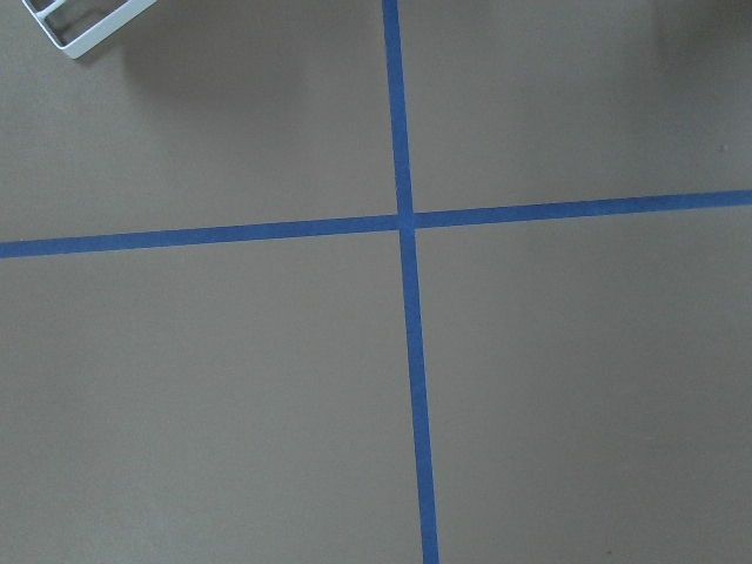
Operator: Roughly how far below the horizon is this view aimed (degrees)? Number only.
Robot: 89
